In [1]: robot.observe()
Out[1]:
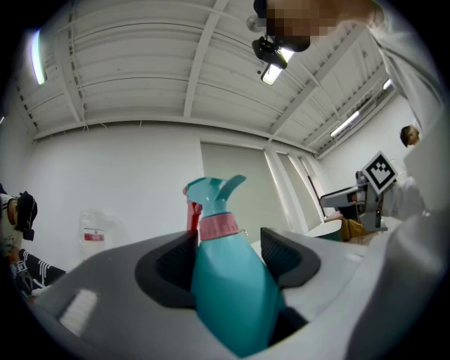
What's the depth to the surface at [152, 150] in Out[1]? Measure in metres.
1.19 m
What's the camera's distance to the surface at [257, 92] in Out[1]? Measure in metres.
1.44 m
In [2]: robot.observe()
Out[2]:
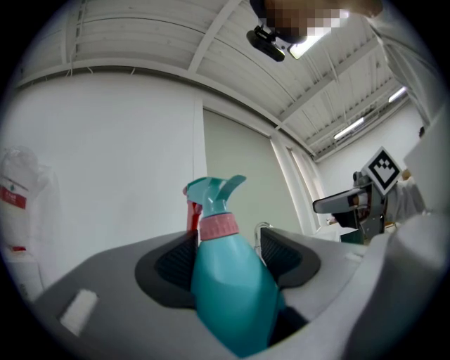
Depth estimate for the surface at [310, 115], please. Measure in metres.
1.87 m
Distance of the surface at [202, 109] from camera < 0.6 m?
no
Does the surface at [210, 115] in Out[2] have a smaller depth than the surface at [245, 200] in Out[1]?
yes
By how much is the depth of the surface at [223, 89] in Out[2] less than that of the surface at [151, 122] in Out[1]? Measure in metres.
0.21 m
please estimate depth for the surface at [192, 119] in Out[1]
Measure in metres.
1.50 m
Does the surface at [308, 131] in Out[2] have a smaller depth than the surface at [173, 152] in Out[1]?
no
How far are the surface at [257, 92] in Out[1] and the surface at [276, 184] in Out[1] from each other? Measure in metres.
1.71 m
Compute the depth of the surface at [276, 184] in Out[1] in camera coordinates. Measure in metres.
1.96 m
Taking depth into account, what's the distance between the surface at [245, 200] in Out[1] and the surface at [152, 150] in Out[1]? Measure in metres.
1.44 m
